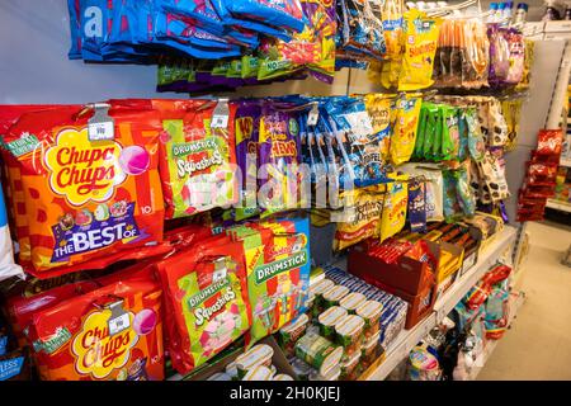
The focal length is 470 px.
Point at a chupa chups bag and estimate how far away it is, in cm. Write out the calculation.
Location: (88, 184)
Edge pixels: (75, 107), (99, 255)
Size in pixels = √((99 - 75)² + (255 - 107)²) = 150 px
Actual size ≈ 19.0 cm
Distance from the camera = focal length × actual size / size in pixels = 470 × 19.0 / 150 = 59.5 cm
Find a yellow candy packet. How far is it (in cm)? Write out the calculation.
Location: (419, 51)
Edge pixels: (414, 89), (423, 13)
Size in pixels = √((423 - 414)² + (89 - 13)²) = 77 px
Actual size ≈ 18.0 cm
Distance from the camera = focal length × actual size / size in pixels = 470 × 18.0 / 77 = 109.9 cm
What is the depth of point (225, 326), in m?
0.735
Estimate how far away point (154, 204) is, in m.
0.638
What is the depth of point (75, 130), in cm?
57.9
